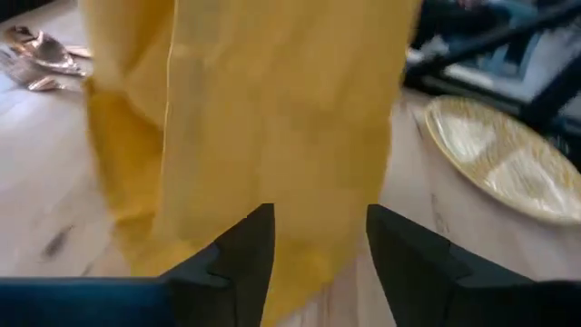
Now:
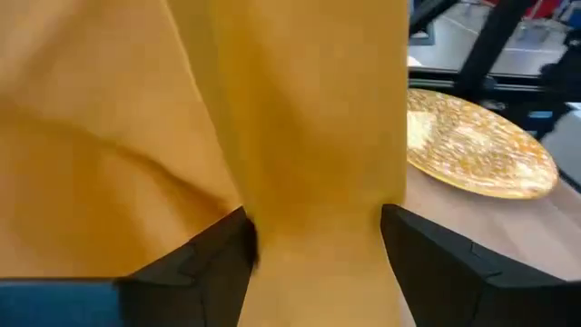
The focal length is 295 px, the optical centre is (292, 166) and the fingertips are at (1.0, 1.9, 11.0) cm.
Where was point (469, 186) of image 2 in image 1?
[502, 198]
